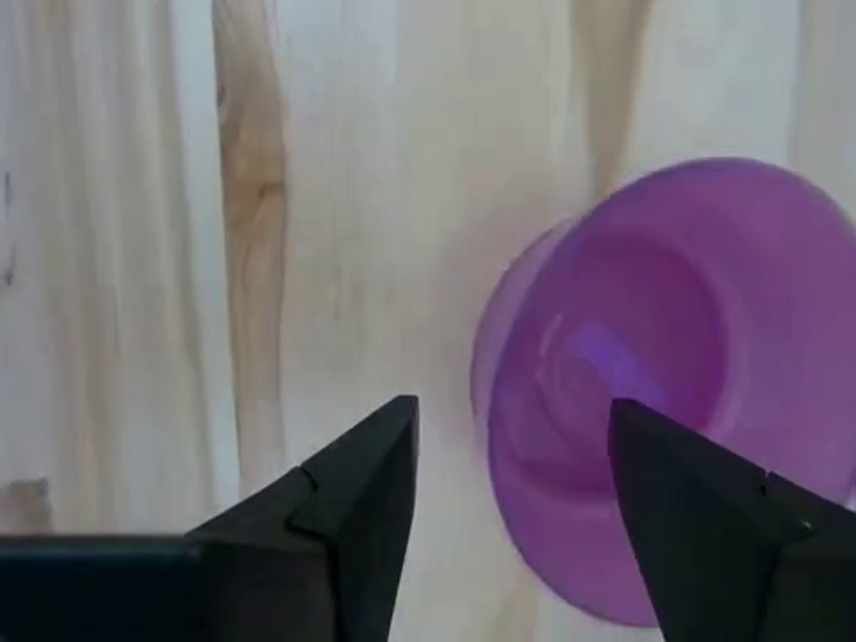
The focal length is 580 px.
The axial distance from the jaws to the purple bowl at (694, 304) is 3.1 inches.
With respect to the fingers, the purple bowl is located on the right.
